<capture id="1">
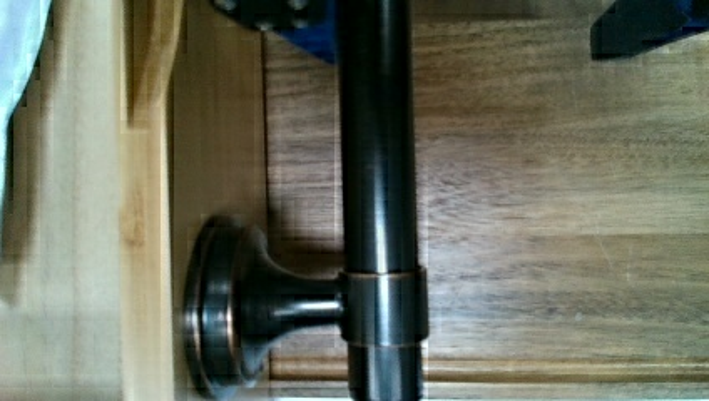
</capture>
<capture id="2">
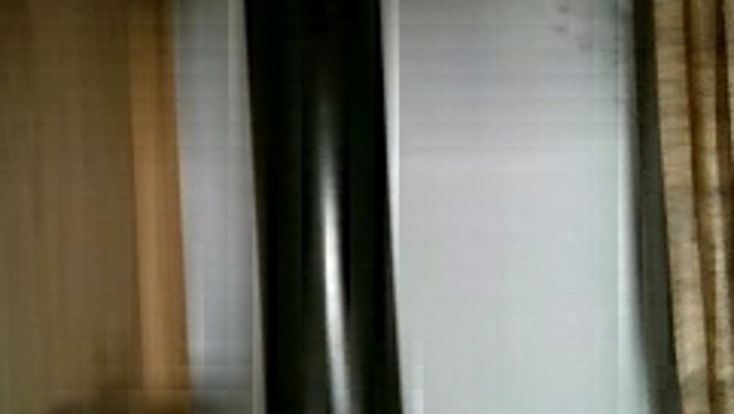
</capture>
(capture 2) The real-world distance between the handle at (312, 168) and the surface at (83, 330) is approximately 5.8 cm.
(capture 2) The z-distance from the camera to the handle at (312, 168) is 14.1 cm.
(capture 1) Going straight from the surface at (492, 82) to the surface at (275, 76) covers 9.0 cm.
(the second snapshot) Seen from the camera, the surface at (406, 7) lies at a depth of 22.9 cm.
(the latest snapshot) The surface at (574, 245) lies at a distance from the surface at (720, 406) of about 4.6 cm.
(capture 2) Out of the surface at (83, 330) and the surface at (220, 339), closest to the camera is the surface at (83, 330).
